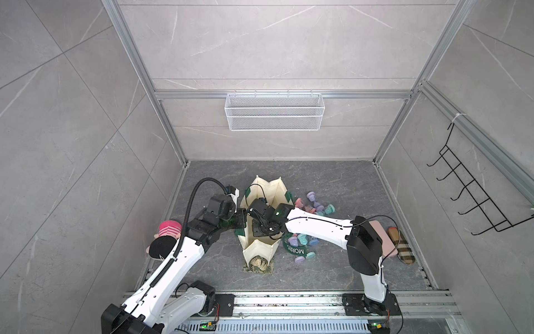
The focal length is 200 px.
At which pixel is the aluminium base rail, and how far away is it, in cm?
(246, 311), 74.3 cm
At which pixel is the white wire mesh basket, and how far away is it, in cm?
(308, 112), 91.1 cm
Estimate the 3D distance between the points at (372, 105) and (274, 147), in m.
0.551
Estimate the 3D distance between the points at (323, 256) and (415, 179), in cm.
58.2
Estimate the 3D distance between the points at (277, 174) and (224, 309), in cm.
69.0
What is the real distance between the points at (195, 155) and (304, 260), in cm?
87.1
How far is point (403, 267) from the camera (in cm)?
84.3
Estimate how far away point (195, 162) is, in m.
1.226
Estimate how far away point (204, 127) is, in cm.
109.8
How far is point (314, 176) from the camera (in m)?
1.159
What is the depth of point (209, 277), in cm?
82.1
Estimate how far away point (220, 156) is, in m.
1.249
